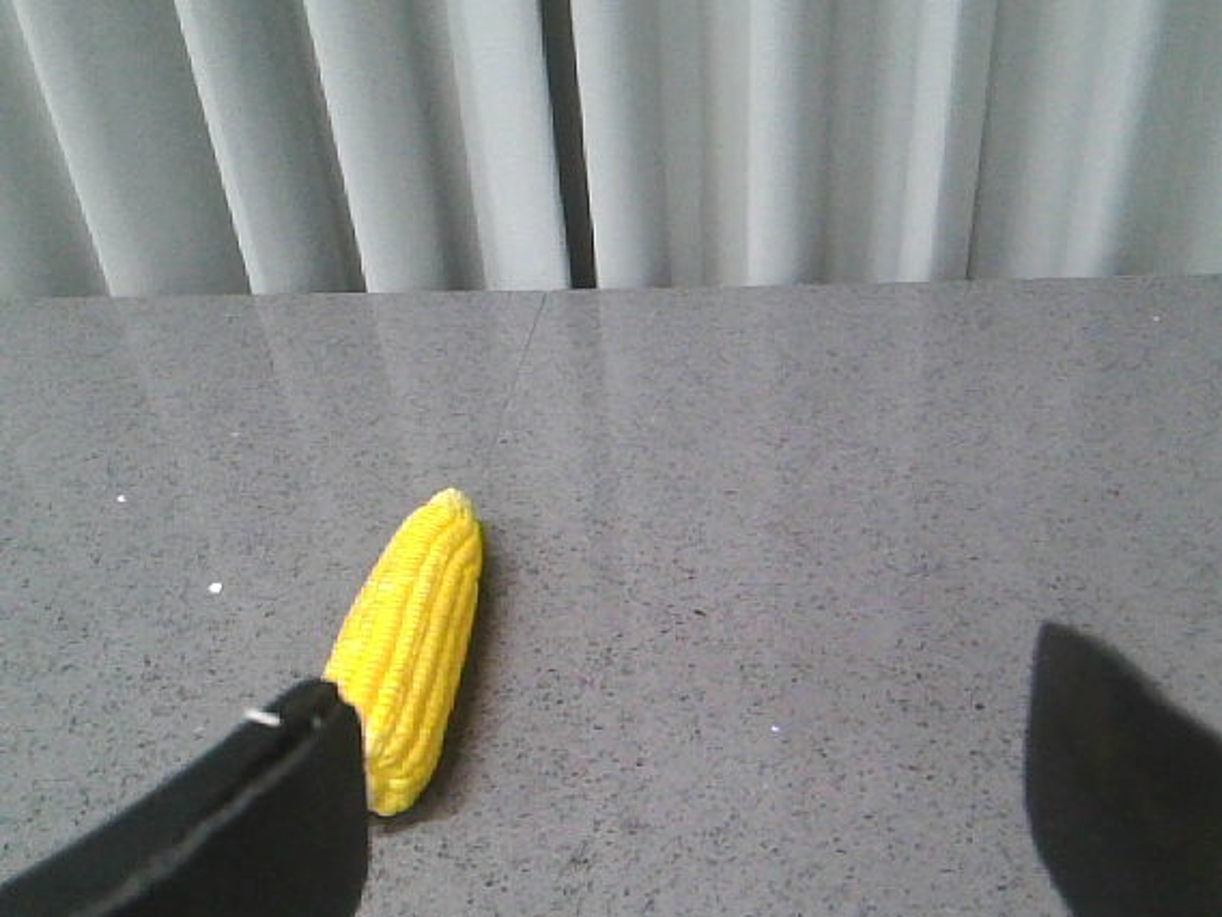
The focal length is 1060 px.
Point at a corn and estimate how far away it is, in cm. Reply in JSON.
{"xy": [399, 655], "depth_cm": 39.6}
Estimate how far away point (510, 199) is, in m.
0.764
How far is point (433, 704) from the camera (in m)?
0.394
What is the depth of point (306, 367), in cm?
70.0
